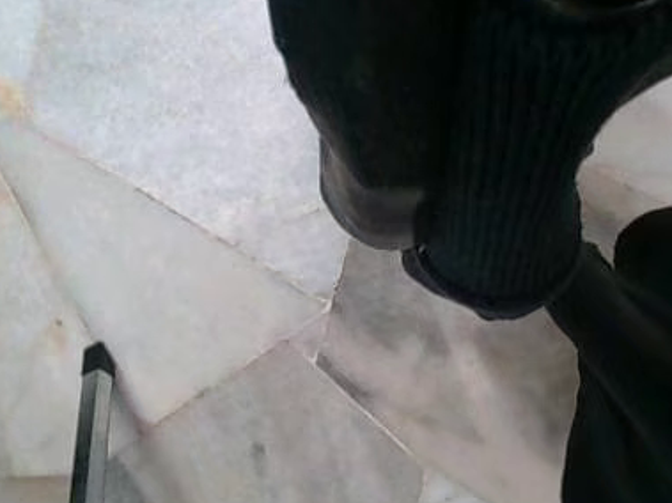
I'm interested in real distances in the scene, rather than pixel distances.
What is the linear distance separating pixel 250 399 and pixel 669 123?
1.539 ft

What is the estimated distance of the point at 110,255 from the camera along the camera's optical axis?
2.316 ft

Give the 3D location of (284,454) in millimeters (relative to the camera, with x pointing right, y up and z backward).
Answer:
(-52, -205, -721)

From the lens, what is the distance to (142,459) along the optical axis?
0.747 metres

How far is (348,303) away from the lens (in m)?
0.678

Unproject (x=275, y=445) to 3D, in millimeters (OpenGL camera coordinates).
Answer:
(-60, -196, -721)

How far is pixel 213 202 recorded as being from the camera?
2.229 ft

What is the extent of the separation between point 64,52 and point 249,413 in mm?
377

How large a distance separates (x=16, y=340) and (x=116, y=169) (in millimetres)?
207

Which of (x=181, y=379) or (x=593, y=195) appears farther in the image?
(x=181, y=379)

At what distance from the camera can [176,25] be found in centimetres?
65.6

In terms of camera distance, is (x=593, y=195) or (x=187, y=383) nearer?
(x=593, y=195)

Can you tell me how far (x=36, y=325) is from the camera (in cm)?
73.4

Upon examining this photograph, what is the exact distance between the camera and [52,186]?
2.302 feet

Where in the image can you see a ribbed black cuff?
(541, 131)

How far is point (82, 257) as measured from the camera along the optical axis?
0.711 metres

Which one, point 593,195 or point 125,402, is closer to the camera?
point 593,195

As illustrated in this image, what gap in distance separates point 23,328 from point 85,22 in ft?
0.988
